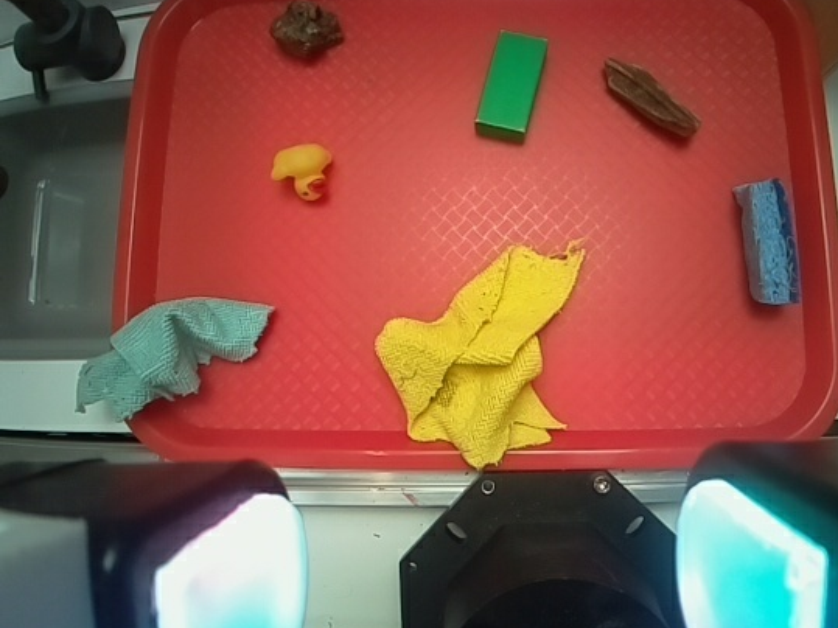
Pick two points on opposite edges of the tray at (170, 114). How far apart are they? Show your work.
Actual size ~ 41.1 cm
Edge pixels: (121, 214), (836, 208)
Size in the image = sqrt((836 - 121)**2 + (214 - 208)**2) = 715 px
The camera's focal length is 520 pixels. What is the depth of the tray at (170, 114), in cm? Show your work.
Depth = focal length * actual size / size in the image = 520 * 41.1 / 715 = 29.9 cm
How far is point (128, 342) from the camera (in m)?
0.253
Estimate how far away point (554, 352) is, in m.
0.286
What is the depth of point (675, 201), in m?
0.294
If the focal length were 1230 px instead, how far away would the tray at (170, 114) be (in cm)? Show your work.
Depth = focal length * actual size / size in the image = 1230 * 41.1 / 715 = 70.7 cm
